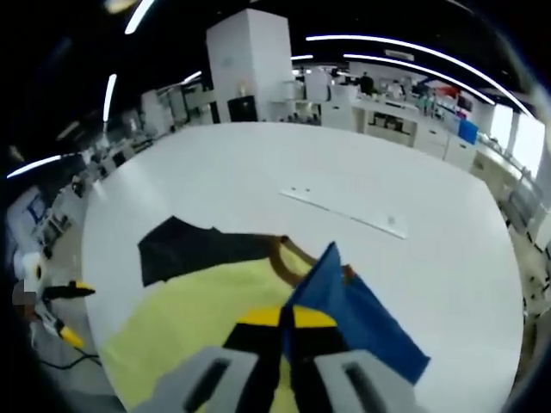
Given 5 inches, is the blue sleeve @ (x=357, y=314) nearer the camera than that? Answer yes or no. no
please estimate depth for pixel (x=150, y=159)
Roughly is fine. 34 inches
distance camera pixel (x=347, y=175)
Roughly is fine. 18 inches
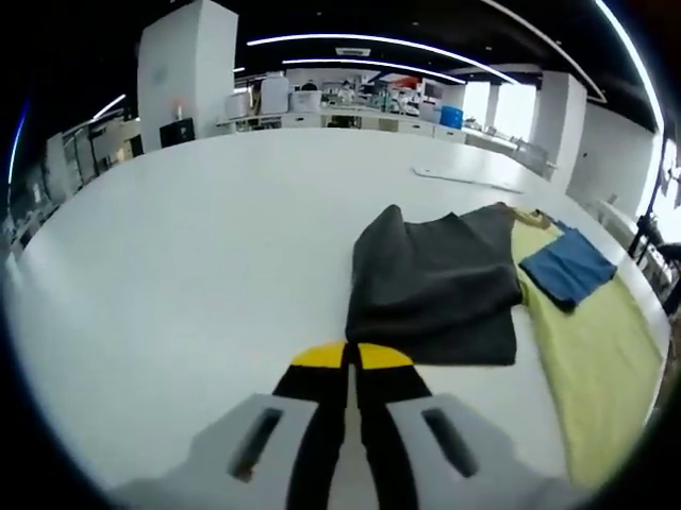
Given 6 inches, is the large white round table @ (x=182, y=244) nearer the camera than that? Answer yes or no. no
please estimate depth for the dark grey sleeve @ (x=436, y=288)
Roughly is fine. 6 inches
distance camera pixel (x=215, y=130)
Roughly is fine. 80 inches
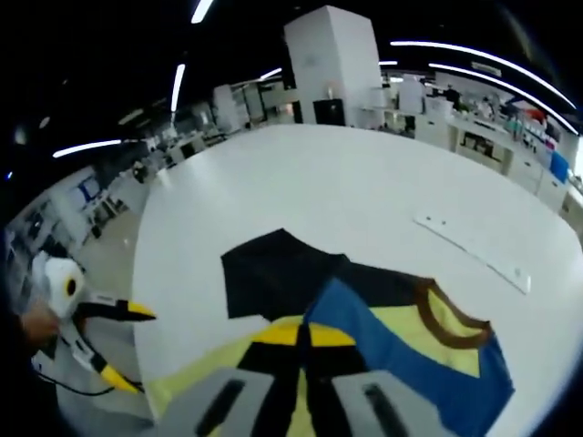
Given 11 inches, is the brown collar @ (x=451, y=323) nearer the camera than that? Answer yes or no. yes
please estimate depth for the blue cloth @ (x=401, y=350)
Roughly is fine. 6 inches
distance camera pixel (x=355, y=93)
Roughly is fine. 81 inches
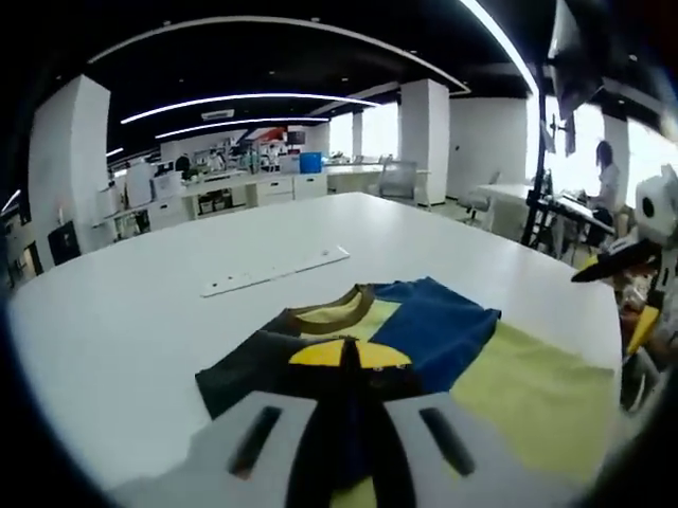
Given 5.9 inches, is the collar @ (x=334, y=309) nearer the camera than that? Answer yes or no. no
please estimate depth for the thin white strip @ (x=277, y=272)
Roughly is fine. 16 inches
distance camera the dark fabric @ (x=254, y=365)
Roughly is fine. 8 inches
